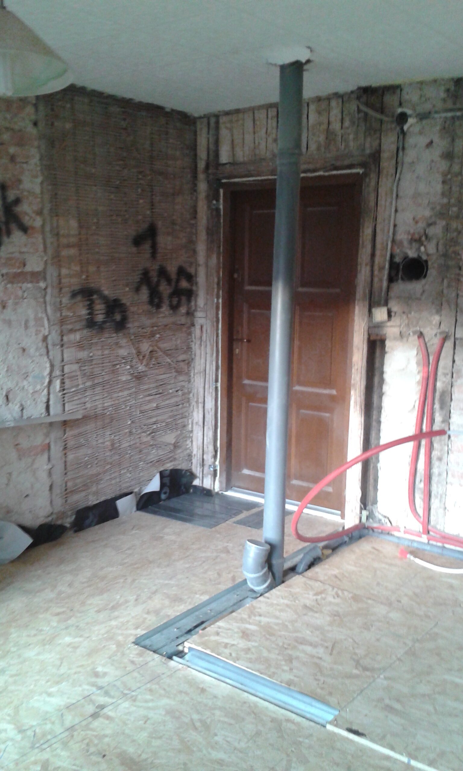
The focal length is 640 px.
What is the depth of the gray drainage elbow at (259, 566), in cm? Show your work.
Opposite edges: (254, 539), (259, 594)
True span ≈ 26.9 cm
Apparent span = √((259 - 254)² + (594 - 539)²) = 55 px
Depth = focal length · true span / apparent span = 640 · 26.9 / 55 = 313.0 cm
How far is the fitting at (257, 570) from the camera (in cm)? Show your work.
Opposite edges: (254, 539), (259, 594)
True span ≈ 27.1 cm
Apparent span = √((259 - 254)² + (594 - 539)²) = 55 px
Depth = focal length · true span / apparent span = 640 · 27.1 / 55 = 315.3 cm
